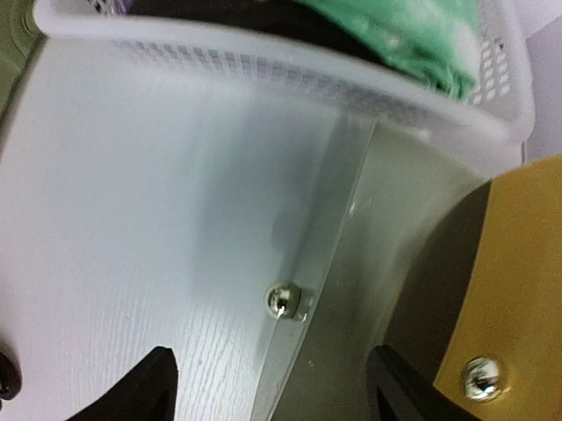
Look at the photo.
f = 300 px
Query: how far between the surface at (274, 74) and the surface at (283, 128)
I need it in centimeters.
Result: 4.7
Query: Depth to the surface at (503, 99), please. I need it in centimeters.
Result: 16.6
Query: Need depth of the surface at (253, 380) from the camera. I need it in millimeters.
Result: 216
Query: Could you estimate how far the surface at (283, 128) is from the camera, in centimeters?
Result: 23.8
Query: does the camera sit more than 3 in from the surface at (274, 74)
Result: Yes.
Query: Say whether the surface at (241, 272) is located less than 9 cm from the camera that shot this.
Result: No.
